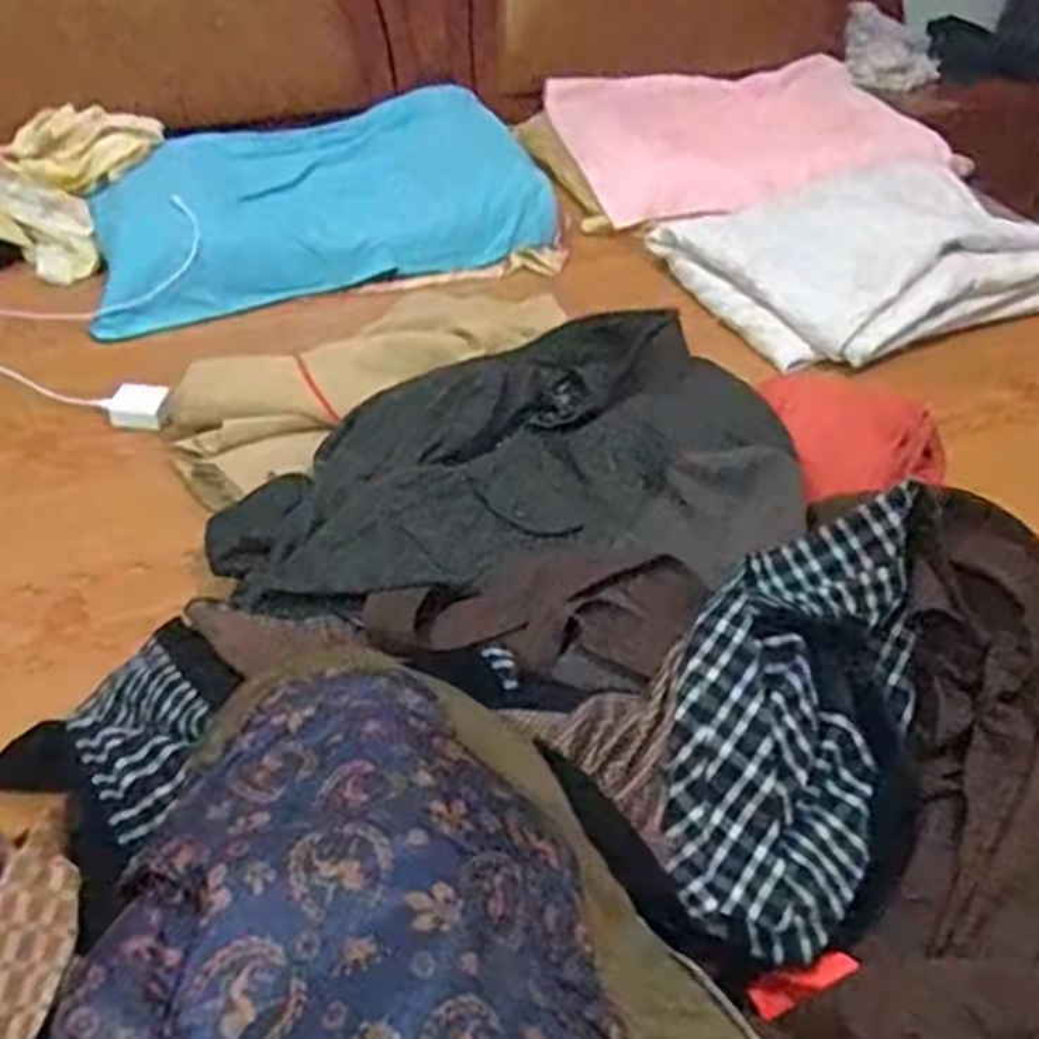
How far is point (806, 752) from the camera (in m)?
0.631
